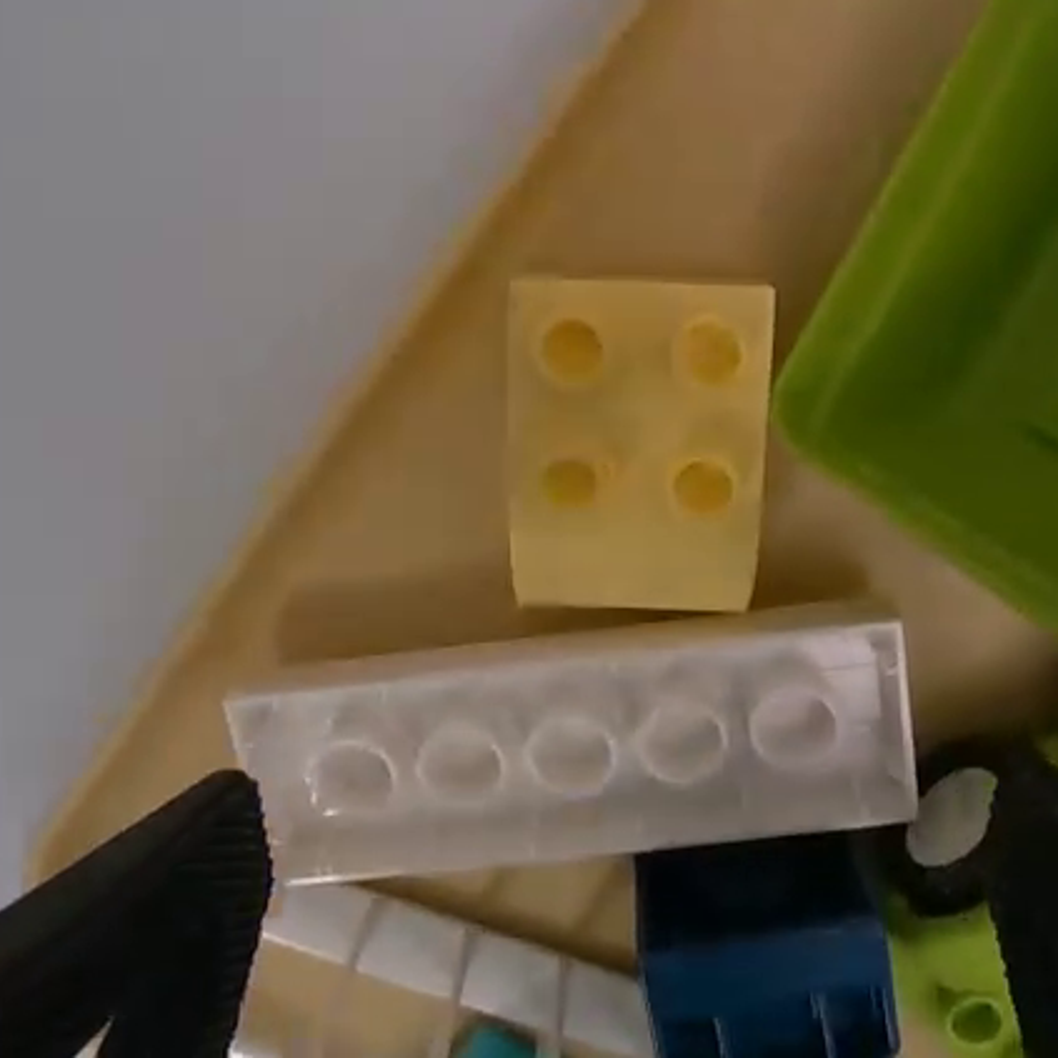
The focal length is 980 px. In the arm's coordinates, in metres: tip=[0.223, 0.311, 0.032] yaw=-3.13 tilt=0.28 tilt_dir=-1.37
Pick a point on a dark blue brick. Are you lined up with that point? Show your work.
Dark blue brick: pixel (766, 959)
Spot straight below the gripper: (644, 658)
Offset right in the picture ≈ 0.017 m
Offset up in the picture ≈ -0.036 m
Picture right, in the arm's axes = (cos(yaw), sin(yaw)) = (cos(-3.13), sin(-3.13)) = (-1.000, -0.012)
Picture up, in the arm's axes = (-sin(yaw), cos(yaw)) = (0.012, -1.000)
Move = offset right × picture right + offset up × picture up = 0.017 × (-1.000, -0.012) + (-0.036) × (0.012, -1.000) = (-0.017, 0.036) m
Target = tip + move = (0.223, 0.311) + (-0.017, 0.036) = (0.206, 0.347) m
Distance to move = √((-0.017)² + 0.036²) = 0.040 m
Lined up (within 0.02 m)? 0.040 ≥ 0.02, so no
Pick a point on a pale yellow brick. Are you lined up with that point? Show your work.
Pale yellow brick: pixel (641, 446)
Spot straight below the gripper: (644, 658)
Offset right in the picture ≈ -0.001 m
Offset up in the picture ≈ 0.031 m
Picture right, in the arm's axes = (cos(yaw), sin(yaw)) = (cos(-3.13), sin(-3.13)) = (-1.000, -0.012)
Picture up, in the arm's axes = (-sin(yaw), cos(yaw)) = (0.012, -1.000)
Move = offset right × picture right + offset up × picture up = -0.001 × (-1.000, -0.012) + 0.031 × (0.012, -1.000) = (0.001, -0.031) m
Target = tip + move = (0.223, 0.311) + (0.001, -0.031) = (0.224, 0.280) m
Distance to move = √(0.001² + (-0.031)²) = 0.031 m
Lined up (within 0.02 m)? 0.031 ≥ 0.02, so no
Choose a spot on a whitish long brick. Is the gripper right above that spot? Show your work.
Whitish long brick: pixel (574, 754)
Spot straight below the gripper: (644, 658)
Offset right in the picture ≈ -0.010 m
Offset up in the picture ≈ -0.015 m
Picture right, in the arm's axes = (cos(yaw), sin(yaw)) = (cos(-3.13), sin(-3.13)) = (-1.000, -0.012)
Picture up, in the arm's axes = (-sin(yaw), cos(yaw)) = (0.012, -1.000)
Move = offset right × picture right + offset up × picture up = -0.010 × (-1.000, -0.012) + (-0.015) × (0.012, -1.000) = (0.010, 0.015) m
Target = tip + move = (0.223, 0.311) + (0.010, 0.015) = (0.233, 0.326) m
Distance to move = √(0.010² + 0.015²) = 0.018 m
Lined up (within 0.02 m)? 0.018 < 0.02, so yes
